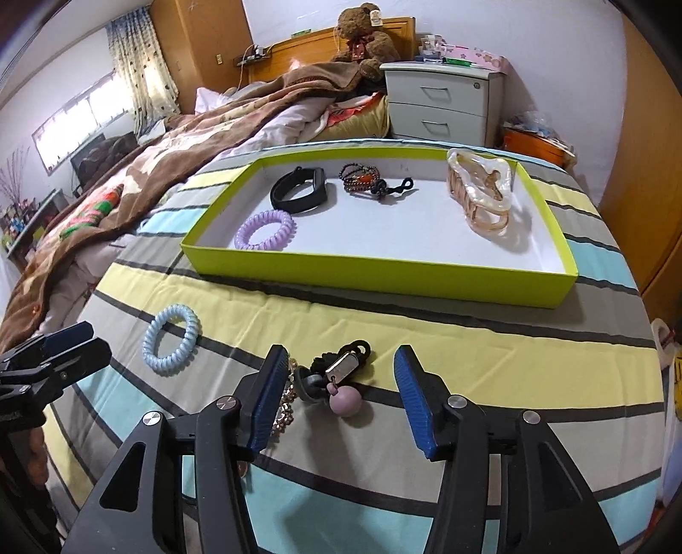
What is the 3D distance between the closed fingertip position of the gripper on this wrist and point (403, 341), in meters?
0.036

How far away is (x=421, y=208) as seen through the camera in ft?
0.675

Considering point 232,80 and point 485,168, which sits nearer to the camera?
point 485,168

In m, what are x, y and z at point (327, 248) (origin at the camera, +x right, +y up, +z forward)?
(-0.008, 0.028, 0.191)

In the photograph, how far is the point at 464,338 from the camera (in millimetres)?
132

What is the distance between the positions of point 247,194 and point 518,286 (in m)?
0.254

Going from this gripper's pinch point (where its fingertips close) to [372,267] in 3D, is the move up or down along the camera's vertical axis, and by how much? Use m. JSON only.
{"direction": "up", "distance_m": 0.046}

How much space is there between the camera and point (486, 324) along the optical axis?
13.4cm

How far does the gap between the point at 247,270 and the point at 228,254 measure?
1.8 centimetres

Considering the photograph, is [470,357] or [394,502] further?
[470,357]

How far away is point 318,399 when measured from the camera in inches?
4.65

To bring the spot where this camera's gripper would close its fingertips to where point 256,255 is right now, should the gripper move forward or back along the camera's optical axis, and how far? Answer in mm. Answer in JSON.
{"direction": "forward", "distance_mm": 27}

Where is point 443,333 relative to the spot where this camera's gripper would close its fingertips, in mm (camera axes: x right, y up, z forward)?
(57, 10, 7)

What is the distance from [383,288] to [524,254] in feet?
0.377

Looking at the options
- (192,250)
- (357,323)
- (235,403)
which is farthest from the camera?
(192,250)

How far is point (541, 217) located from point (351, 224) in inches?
6.08

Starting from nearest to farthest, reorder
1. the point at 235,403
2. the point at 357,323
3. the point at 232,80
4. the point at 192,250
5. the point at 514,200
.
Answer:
the point at 235,403
the point at 357,323
the point at 192,250
the point at 514,200
the point at 232,80

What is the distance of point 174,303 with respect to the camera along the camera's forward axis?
0.605ft

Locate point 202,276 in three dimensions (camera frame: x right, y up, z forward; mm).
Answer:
(-114, 8, 198)

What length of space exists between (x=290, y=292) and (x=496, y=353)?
0.133m

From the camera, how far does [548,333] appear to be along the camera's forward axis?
12.0 centimetres

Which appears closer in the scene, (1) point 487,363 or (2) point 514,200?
(1) point 487,363

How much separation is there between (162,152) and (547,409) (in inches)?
46.80

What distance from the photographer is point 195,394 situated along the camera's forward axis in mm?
134

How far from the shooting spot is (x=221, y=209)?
0.220m

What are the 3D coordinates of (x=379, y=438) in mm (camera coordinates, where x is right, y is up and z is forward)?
(19, -72, 108)

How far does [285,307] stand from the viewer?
0.166m
